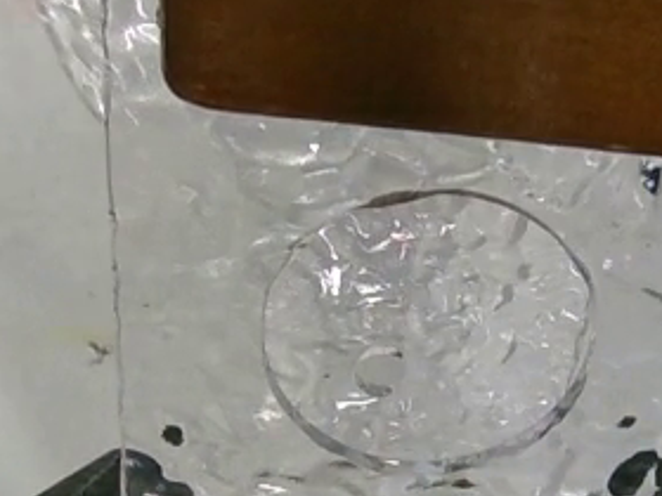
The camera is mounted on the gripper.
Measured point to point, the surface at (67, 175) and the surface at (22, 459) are ten centimetres apart.
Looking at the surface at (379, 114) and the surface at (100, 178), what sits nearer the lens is the surface at (379, 114).
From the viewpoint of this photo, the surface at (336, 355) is ten centimetres away.
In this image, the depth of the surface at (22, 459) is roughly thirty centimetres.
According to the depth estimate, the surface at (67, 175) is twenty-six centimetres from the camera.
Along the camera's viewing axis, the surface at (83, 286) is twenty-eight centimetres out.
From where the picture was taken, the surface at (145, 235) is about ten centimetres away.
